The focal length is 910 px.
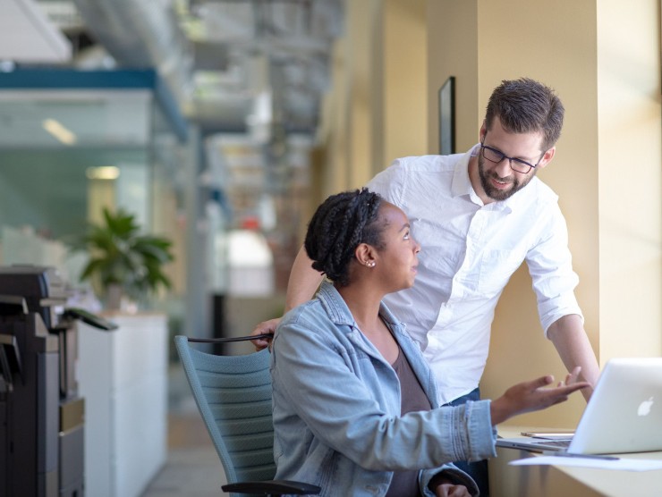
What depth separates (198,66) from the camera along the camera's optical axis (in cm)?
1122

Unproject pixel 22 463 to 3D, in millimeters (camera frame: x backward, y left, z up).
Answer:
(-3580, 1218, -850)

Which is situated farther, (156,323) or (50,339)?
(156,323)

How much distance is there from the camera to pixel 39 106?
991cm

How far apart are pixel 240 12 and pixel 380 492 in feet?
30.4

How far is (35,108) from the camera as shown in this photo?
32.5ft

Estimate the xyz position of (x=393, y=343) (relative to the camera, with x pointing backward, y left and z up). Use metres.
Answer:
(-2.37, -0.16, -0.25)

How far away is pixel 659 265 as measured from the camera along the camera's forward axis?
3.09 meters

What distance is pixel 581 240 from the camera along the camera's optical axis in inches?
120

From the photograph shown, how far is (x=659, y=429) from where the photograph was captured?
2.19 m

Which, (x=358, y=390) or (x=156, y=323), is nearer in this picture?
(x=358, y=390)

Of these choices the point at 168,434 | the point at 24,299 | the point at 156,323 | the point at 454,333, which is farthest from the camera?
the point at 168,434

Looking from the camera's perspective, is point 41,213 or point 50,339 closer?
point 50,339

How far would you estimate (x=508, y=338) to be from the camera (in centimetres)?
315

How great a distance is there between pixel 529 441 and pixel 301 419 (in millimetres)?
665

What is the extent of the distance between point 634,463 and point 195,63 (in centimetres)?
988

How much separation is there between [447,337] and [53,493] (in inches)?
74.0

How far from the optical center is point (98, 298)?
30.2 feet

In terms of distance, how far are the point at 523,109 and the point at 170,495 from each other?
13.5 ft

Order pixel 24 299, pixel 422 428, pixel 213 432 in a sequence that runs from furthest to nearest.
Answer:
pixel 24 299 → pixel 213 432 → pixel 422 428

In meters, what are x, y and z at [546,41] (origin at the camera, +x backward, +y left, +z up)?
(-3.18, -0.76, 0.73)

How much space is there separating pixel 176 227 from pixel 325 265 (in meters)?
12.1

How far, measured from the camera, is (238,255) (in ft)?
105
